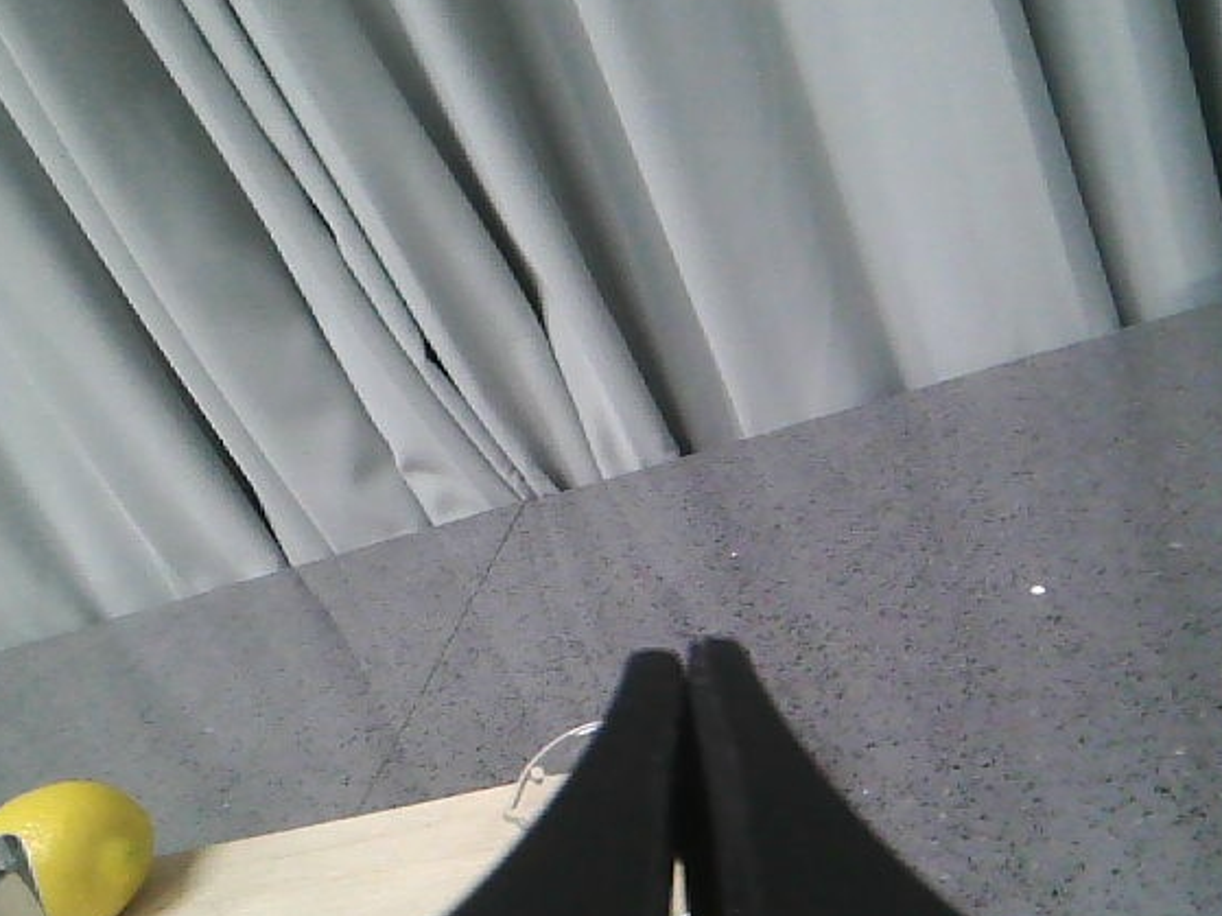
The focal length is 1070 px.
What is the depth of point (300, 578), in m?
0.80
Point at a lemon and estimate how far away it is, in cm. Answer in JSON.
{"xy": [86, 831], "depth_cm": 44.7}
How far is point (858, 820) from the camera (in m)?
0.08
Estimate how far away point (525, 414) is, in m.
0.75
